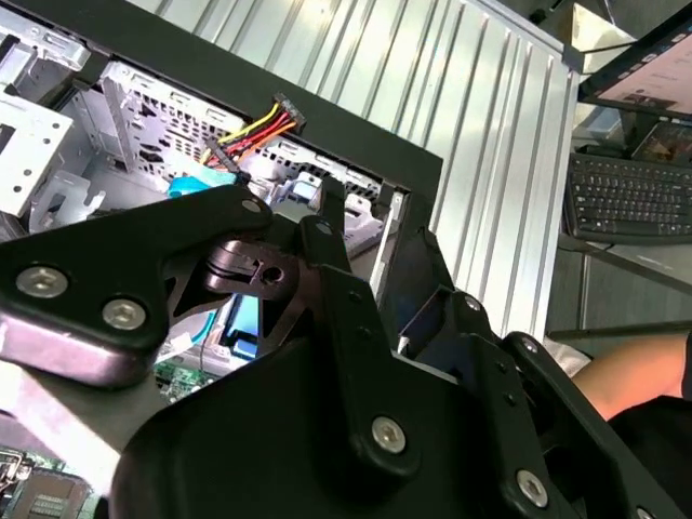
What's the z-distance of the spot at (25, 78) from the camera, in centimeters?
23.8 centimeters
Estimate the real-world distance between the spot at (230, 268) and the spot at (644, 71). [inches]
28.3 inches
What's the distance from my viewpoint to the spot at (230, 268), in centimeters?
10.7 centimeters
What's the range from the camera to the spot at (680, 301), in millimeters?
1799 millimeters
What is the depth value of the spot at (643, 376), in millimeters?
531 millimeters
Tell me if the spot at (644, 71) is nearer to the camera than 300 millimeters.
no
